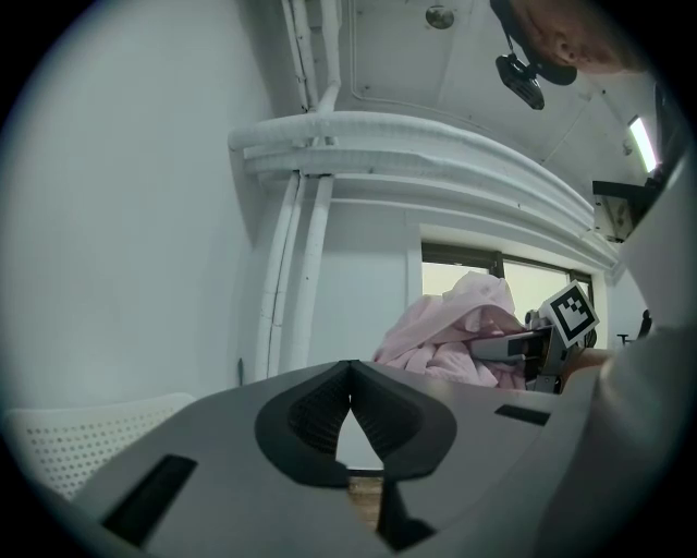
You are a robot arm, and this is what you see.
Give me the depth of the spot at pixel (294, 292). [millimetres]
862 mm
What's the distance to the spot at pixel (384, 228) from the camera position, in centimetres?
108.0 cm
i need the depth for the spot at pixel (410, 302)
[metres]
0.972 m
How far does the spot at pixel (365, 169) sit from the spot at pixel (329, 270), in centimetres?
64.4 cm
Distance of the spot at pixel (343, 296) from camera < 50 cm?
no
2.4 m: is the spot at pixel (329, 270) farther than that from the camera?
no
